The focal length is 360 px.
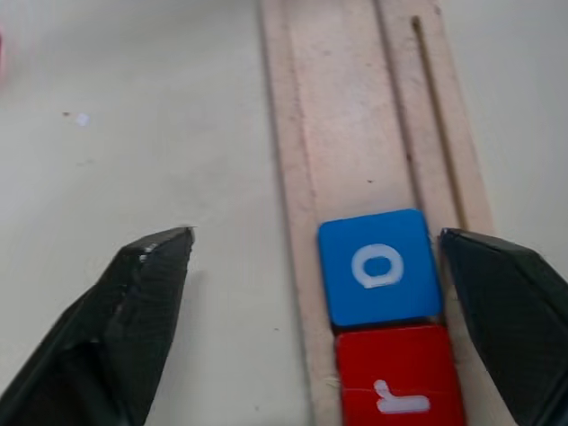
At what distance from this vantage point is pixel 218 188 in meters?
0.12

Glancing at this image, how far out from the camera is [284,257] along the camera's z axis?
0.11 meters

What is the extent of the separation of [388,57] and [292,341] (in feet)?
0.32

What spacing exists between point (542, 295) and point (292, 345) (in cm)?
6.7

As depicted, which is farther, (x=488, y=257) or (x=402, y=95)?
(x=402, y=95)

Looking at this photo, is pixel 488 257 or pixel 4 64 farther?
pixel 4 64

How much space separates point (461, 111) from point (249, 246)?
79mm

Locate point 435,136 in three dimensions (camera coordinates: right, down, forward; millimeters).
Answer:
(47, -24, 109)

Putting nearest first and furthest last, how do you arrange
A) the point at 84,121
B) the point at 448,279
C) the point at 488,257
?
the point at 488,257 < the point at 448,279 < the point at 84,121

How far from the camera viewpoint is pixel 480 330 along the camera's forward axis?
0.264ft

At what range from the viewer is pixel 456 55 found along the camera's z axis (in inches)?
4.46

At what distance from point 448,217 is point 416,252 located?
0.02m

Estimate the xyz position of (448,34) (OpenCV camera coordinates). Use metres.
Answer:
(0.054, -0.059, 0.115)

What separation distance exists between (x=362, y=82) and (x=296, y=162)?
0.115 feet

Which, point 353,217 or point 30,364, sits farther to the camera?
point 353,217

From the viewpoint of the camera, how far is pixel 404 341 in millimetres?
96

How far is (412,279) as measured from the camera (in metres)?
0.10

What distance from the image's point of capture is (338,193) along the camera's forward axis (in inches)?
4.48

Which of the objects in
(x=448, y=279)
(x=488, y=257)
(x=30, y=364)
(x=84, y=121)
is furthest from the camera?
(x=84, y=121)

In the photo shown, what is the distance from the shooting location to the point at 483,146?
108mm

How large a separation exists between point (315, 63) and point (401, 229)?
0.210 feet

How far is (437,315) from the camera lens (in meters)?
0.10

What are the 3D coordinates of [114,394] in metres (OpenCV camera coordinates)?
(-0.030, 0.032, 0.062)
